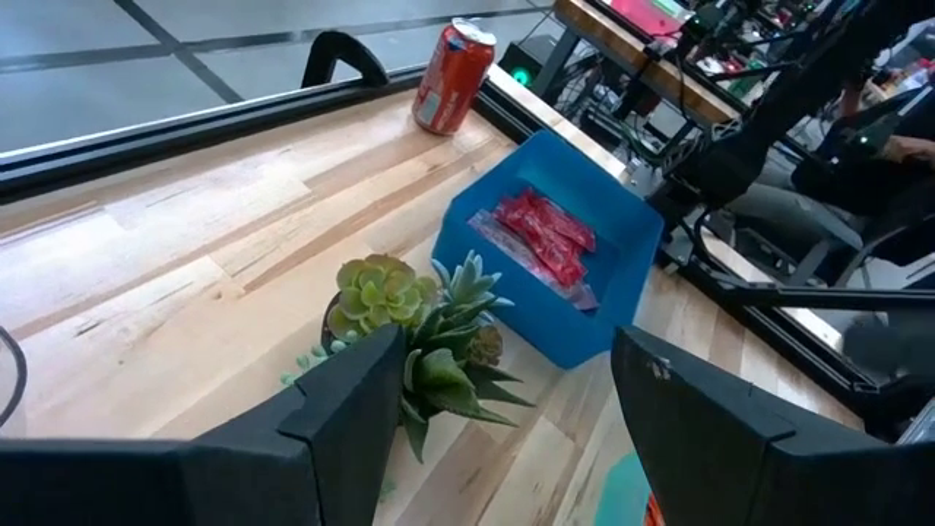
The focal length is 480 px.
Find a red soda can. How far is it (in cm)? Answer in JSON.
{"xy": [462, 57], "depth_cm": 51.8}
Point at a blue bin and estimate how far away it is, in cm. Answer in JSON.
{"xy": [570, 333], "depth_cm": 39.5}
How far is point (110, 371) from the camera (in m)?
0.27
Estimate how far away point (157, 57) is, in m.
1.78
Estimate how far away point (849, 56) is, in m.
0.44
